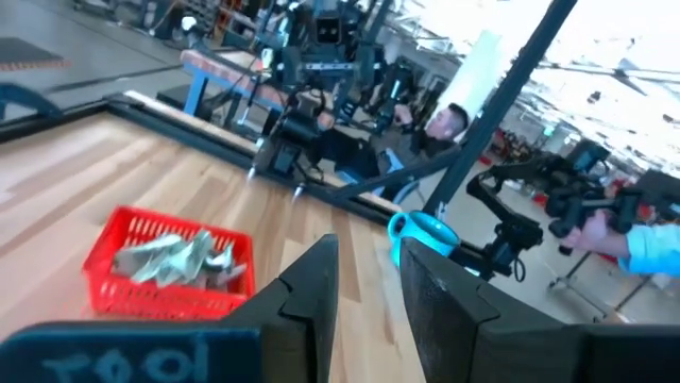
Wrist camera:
Who's closer to the camera, the spot at pixel 160,89 or the spot at pixel 401,77?

That would be the spot at pixel 401,77.

Could you estimate how far the spot at pixel 83,86 is from the camera?

Approximately 2.94 metres.

In this picture, how far from the camera is the spot at pixel 203,148?

The depth is 0.74 metres.

At what distance from the camera does the spot at pixel 153,62 appear?

The depth is 4.23 metres.

